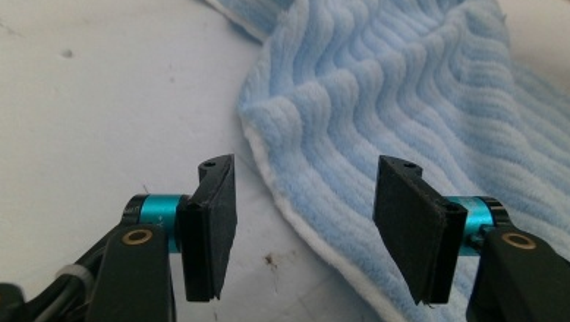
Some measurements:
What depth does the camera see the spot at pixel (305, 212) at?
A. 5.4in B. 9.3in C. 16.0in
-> A. 5.4in
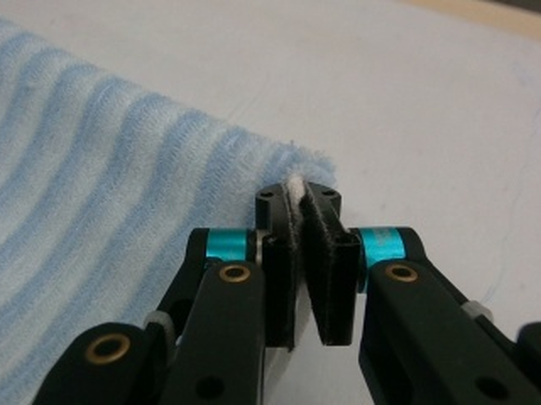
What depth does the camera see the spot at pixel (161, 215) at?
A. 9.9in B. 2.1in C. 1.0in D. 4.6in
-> D. 4.6in
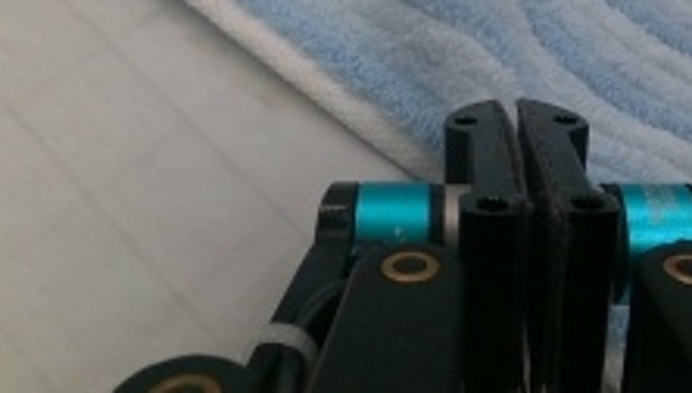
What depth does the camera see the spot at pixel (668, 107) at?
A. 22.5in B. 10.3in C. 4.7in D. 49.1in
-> C. 4.7in
